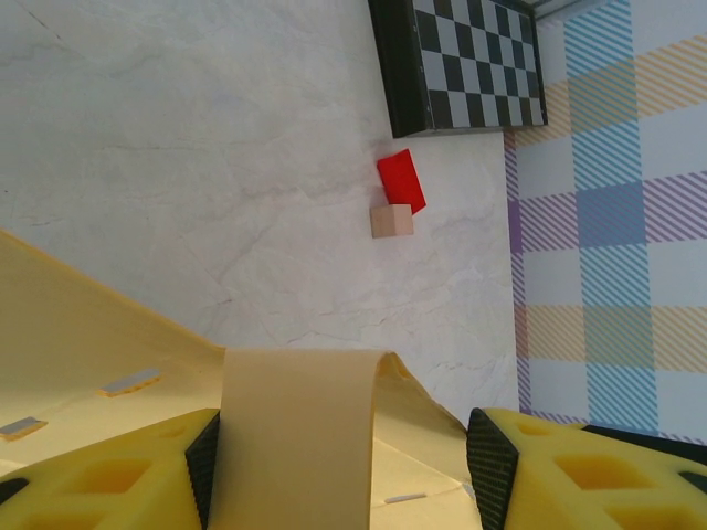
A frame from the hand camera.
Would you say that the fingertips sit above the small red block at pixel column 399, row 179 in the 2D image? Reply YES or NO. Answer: NO.
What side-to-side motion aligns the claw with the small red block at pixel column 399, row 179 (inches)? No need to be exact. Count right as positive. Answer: 2
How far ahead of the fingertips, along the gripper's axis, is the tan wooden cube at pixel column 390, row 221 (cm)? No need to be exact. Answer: 33
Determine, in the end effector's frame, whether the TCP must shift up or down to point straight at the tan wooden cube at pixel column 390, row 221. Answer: down
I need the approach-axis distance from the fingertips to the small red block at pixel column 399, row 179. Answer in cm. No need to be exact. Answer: 37
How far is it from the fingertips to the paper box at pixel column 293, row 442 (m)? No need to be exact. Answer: 0.02
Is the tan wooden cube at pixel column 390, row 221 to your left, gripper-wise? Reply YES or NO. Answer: NO.
